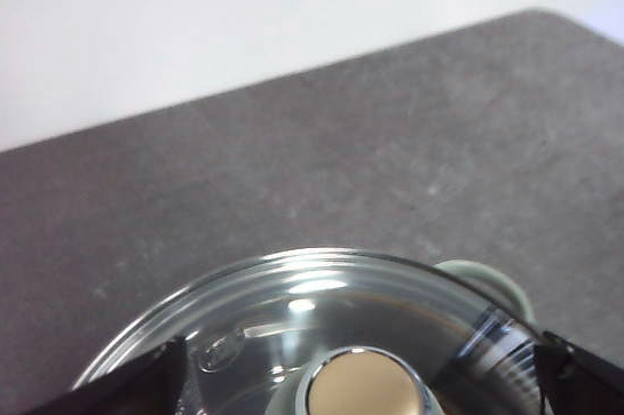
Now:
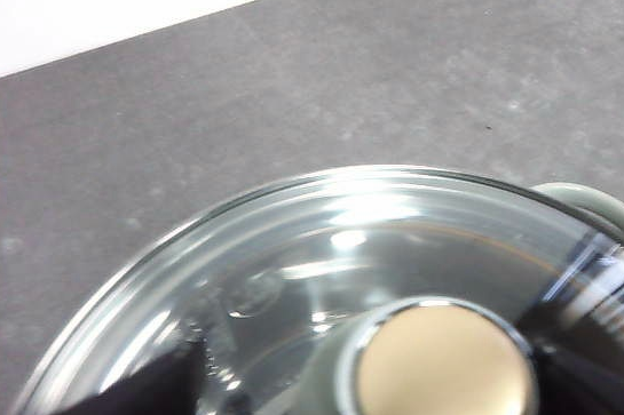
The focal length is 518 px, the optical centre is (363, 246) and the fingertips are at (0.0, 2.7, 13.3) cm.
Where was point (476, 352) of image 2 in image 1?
[387, 383]
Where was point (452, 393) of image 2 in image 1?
[371, 409]
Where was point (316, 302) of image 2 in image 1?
[270, 358]
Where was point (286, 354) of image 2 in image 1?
[243, 405]
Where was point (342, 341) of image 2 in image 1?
[298, 378]
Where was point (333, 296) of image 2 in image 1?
[285, 353]
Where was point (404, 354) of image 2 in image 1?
[339, 384]
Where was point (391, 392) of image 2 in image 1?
[330, 408]
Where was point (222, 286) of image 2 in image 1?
[197, 345]
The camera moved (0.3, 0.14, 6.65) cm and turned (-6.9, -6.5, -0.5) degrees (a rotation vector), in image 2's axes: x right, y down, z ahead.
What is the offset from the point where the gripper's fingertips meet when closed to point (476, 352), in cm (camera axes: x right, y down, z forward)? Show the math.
In image 1: (387, 383)
Lens distortion: small
Corrected for the turn = (387, 383) rotated by (6.9, 6.5, 0.5) degrees = (444, 320)
Parallax in x = 444 − 476 = -32 px
Pixels from centre = 444 − 363 = 81 px
Depth = (focal length × move right − pixels from centre × move ahead) / parallax = (518 × 0.3 − 81 × 6.65) / (-32) = (155.4 − 538.65) / (-32) = -383.25 / (-32) = 12.0 cm
Right of the camera = (x − centre x) × depth / focal length = (476 − 363) × 12.0 / 518 = 2.6 cm
Down from the camera = (y − centre y) × depth / focal length = (352 − 246) × 12.0 / 518 = 2.5 cm
From the fingertips = (right, down, depth) − fingertips = (2.6, 2.5, 12.0) − (0.0, 2.7, 13.3) = (2.6, -0.2, -1.3) cm
Between the fingers? maybe
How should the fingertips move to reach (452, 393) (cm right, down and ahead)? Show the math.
In image 1: (371, 409)
Lens distortion: small
Corrected for the turn = (371, 409) rotated by (6.9, 6.5, 0.5) degrees = (428, 344)
Parallax in y = 344 − 393 = -49 px
Pixels from centre = 344 − 246 = 98 px
Depth = (focal length × move down − pixels from centre × move ahead) / parallax = (518 × 0.14 − 98 × 6.65) / (-49) = (72.52 − 651.7) / (-49) = -579.18 / (-49) = 11.8 cm
Right of the camera = (x − centre x) × depth / focal length = (452 − 363) × 11.8 / 518 = 2.0 cm
Down from the camera = (y − centre y) × depth / focal length = (393 − 246) × 11.8 / 518 = 3.3 cm
From the fingertips = (right, down, depth) − fingertips = (2.0, 3.3, 11.8) − (0.0, 2.7, 13.3) = (2.0, 0.6, -1.5) cm
Between the fingers? maybe
